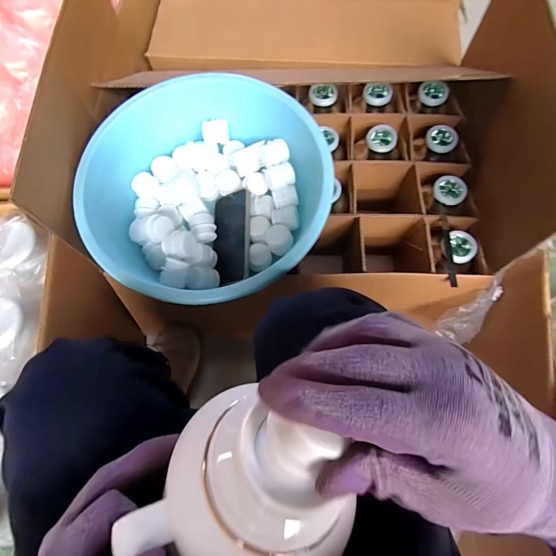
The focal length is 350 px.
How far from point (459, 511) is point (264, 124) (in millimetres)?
572

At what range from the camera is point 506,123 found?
1.835 ft

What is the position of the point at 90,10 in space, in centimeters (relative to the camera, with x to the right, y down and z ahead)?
(-29.8, -42.5, 55.5)

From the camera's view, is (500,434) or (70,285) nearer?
(500,434)

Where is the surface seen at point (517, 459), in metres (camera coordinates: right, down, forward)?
(0.097, 0.074, 0.142)

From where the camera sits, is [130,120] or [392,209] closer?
[130,120]

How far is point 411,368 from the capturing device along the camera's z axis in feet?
0.533

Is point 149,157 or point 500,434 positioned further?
point 149,157

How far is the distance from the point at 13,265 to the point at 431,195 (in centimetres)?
73.3

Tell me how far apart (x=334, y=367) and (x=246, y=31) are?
902mm

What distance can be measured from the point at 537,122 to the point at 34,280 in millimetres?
801

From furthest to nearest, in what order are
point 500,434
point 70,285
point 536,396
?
1. point 70,285
2. point 536,396
3. point 500,434

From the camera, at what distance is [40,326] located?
516 mm

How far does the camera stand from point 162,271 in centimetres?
52.3

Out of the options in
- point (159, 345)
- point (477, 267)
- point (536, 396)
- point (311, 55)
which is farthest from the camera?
point (311, 55)

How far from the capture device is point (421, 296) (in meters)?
0.673

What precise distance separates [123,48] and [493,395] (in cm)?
83.3

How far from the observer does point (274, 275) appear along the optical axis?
1.517 ft

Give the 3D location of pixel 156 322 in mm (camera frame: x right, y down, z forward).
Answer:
(-255, 93, 734)

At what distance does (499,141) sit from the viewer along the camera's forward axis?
585 mm

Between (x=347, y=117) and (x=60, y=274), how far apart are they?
24.07 inches

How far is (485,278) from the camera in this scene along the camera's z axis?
61.1 centimetres

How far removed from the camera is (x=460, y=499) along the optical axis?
14.9 centimetres
